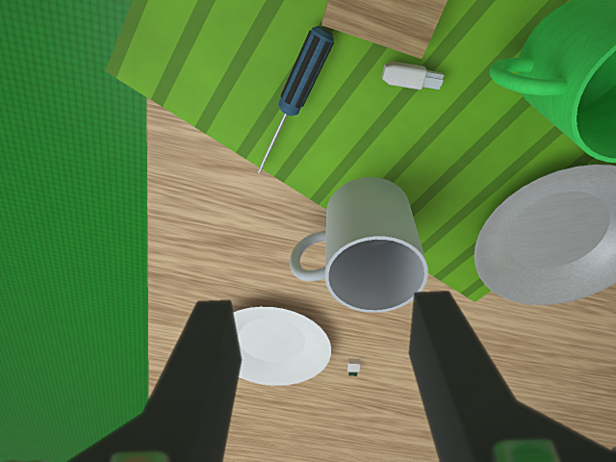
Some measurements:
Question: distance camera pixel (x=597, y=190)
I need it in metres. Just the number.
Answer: 0.39

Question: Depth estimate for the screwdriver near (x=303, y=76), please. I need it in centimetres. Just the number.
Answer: 33

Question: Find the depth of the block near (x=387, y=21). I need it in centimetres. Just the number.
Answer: 29

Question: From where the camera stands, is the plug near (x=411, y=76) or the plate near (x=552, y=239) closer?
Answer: plug

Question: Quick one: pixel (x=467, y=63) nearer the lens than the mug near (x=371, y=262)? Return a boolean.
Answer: true

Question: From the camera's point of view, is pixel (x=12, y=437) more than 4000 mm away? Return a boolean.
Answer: false

